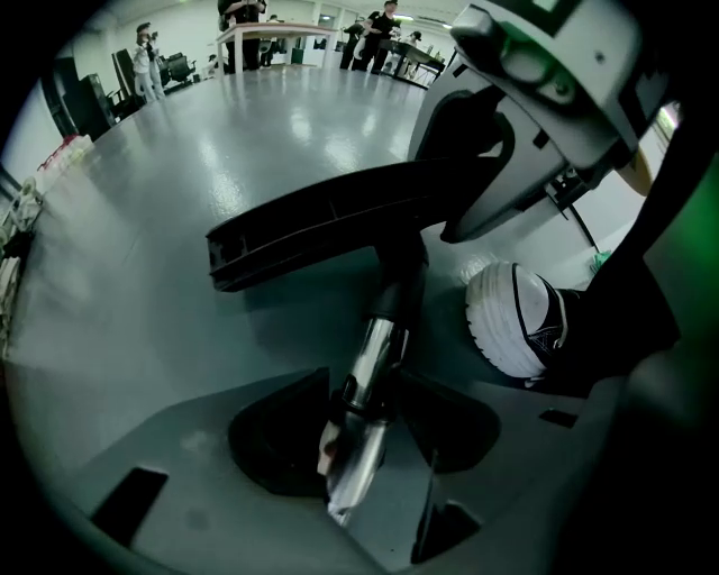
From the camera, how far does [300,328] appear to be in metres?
0.13

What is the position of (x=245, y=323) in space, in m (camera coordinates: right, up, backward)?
(-0.097, -0.032, -0.120)

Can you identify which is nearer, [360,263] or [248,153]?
[360,263]

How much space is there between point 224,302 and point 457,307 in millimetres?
231

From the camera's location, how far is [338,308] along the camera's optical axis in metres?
0.14

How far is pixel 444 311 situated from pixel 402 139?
0.37m

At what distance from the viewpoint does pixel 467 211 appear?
0.338 feet

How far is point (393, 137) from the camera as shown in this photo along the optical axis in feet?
0.97

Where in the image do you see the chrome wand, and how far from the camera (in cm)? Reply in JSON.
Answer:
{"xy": [378, 359], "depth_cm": 10.9}

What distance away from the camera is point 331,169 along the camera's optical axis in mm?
208

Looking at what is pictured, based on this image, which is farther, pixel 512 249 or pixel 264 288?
pixel 512 249

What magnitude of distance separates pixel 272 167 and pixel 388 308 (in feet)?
0.78

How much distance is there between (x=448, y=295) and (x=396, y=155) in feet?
0.85

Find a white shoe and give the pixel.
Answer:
(512, 321)

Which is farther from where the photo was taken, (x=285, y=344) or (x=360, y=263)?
(x=360, y=263)

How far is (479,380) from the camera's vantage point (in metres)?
0.15

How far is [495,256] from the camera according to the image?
220 millimetres

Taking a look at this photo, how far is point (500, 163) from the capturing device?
3.08 inches

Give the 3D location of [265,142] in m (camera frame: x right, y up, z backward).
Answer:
(-0.165, 0.239, -0.210)
